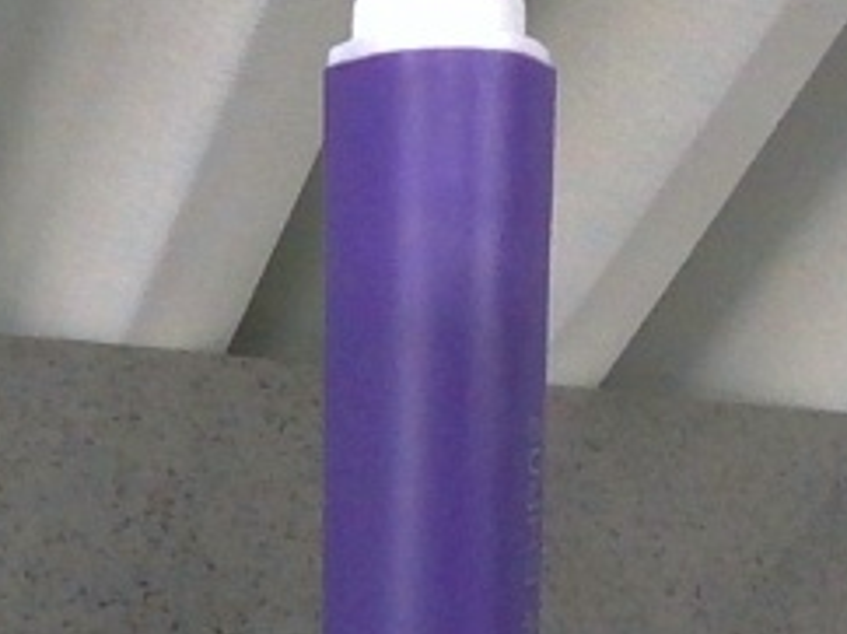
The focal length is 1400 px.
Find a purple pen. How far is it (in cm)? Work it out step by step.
Pixel: (439, 78)
Opposite edges: (323, 628), (536, 629)
Size in the image = sqrt((536 - 323)**2 + (629 - 628)**2) = 213 px
True size ~ 1.4 cm
Depth = focal length * true size / size in the image = 1400 * 1.4 / 213 = 9.2 cm
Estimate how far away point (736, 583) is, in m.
0.471
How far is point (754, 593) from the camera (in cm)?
47.2
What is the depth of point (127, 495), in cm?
38.3
